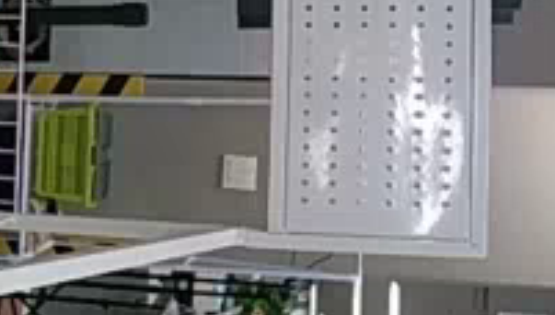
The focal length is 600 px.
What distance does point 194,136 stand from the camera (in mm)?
2234

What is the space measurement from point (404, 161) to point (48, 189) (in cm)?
161.1

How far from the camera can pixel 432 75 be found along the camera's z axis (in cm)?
56.3

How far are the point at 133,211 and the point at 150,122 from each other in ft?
1.116

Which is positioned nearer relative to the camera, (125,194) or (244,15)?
(244,15)

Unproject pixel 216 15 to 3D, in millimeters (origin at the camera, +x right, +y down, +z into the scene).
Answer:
(-232, -542, 2250)

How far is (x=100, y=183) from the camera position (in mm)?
2053

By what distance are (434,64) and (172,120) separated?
1749 millimetres

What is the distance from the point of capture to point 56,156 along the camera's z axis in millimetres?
1912

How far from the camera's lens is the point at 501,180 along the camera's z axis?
7.411 feet

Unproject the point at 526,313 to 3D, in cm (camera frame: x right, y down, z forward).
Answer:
(116.4, 73.7, 322.4)

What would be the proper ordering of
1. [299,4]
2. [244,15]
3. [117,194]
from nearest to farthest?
[299,4]
[244,15]
[117,194]

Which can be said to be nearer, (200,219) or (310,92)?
(310,92)

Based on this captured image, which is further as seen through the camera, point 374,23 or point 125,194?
point 125,194

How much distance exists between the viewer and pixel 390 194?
550 mm

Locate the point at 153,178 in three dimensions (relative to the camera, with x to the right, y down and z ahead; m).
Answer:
(-0.470, 0.079, 2.237)

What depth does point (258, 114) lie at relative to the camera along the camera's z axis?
2238 millimetres

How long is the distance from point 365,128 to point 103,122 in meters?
1.654

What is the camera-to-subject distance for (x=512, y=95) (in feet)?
7.350

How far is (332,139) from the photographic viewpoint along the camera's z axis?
0.556 meters

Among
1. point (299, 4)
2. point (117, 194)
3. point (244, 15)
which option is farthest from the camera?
point (117, 194)

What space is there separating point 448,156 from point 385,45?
0.111 meters

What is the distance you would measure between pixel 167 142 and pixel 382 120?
1749 millimetres
